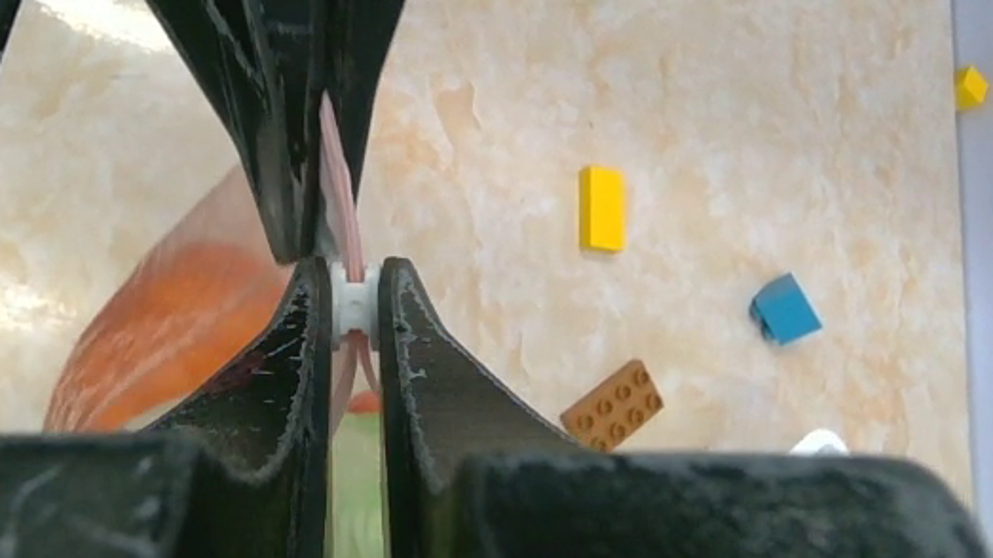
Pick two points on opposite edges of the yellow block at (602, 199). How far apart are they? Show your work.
True size: about 5.0 cm
Endpoints: (602, 167), (602, 249)
Size in the image = 249 - 167 = 82 px
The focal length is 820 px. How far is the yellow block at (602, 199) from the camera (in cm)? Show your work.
Distance from the camera = focal length * true size / size in the image = 820 * 5.0 / 82 = 50.0 cm
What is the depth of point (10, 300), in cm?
37.4
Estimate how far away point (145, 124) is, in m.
0.416
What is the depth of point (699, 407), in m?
0.514
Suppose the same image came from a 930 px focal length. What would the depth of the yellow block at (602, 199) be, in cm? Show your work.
Distance from the camera = focal length * true size / size in the image = 930 * 5.0 / 82 = 56.7 cm
